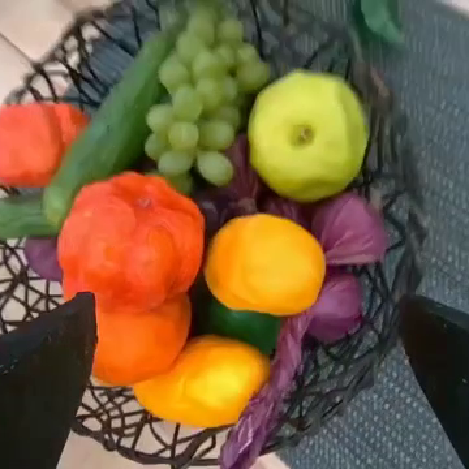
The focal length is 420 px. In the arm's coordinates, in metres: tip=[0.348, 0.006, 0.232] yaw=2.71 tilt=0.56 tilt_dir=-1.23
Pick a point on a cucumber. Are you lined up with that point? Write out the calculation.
Cucumber: at (107, 124)
Where the gripper would land: (326, 282)
Gap right in the image ~ -0.133 m
Gap up in the image ~ 0.095 m
Image right, in the arm's axes = (cos(yaw), sin(yaw)) = (cos(2.71), sin(2.71)) = (-0.908, 0.418)
Image up, in the arm's axes = (-sin(yaw), cos(yaw)) = (-0.418, -0.908)
Move = gap right * image right + gap up * image up = -0.133 * (-0.908, 0.418) + 0.095 * (-0.418, -0.908) = (0.081, -0.142) m
New position = tip + move = (0.348, 0.006) + (0.081, -0.142) = (0.429, -0.136) m
Distance to move = sqrt(0.081**2 + (-0.142)**2) = 0.163 m
Lined up (within 0.02 m)? 0.163 >= 0.02, so no
